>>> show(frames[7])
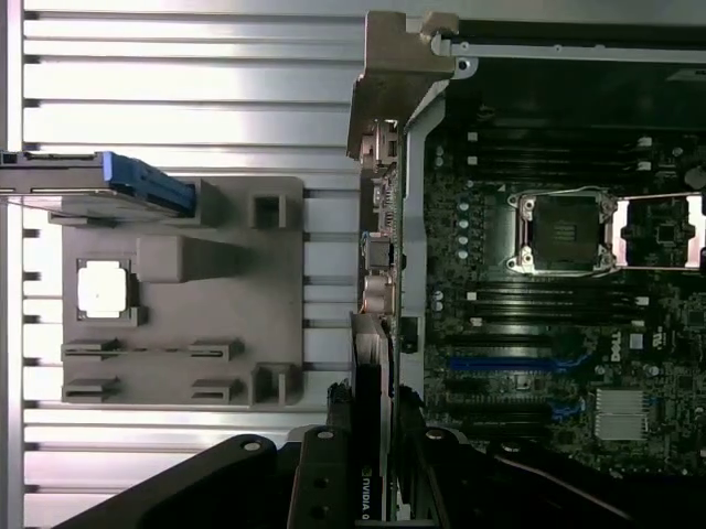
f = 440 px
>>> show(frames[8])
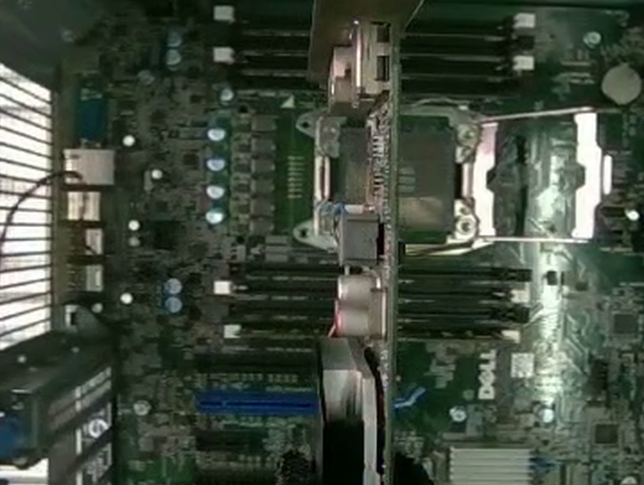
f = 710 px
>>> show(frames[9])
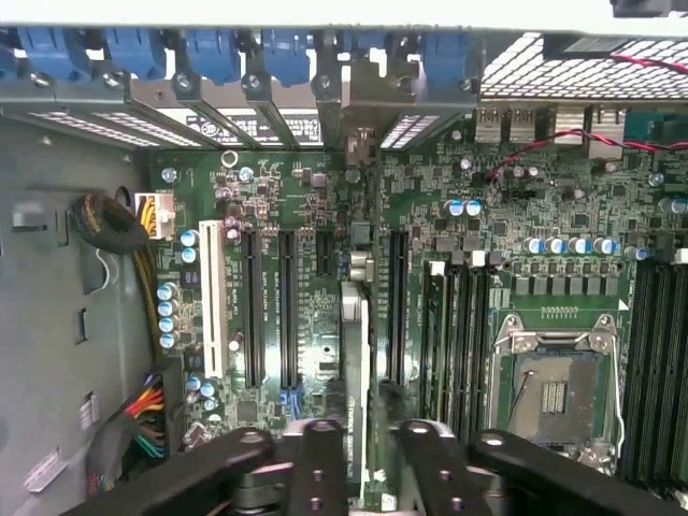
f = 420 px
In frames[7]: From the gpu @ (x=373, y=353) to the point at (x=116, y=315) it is 322 millimeters.
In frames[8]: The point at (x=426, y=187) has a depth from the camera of 362 millimeters.
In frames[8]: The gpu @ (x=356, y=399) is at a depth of 135 millimeters.
